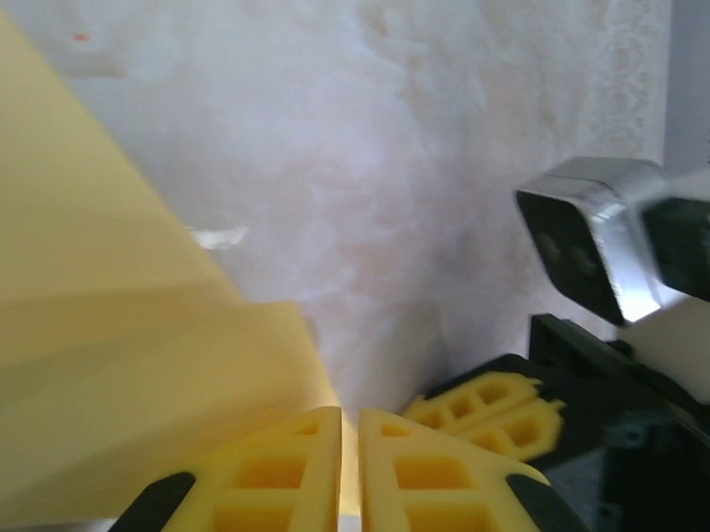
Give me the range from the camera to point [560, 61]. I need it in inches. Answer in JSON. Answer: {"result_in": 9.7}
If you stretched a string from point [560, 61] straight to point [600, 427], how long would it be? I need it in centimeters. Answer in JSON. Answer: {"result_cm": 22.1}
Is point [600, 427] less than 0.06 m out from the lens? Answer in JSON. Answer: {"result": false}
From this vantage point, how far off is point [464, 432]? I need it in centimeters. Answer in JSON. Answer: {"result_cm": 12.5}
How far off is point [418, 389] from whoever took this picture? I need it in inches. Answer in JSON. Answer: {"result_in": 6.5}
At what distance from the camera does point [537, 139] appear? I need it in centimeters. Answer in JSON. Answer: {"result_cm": 22.9}
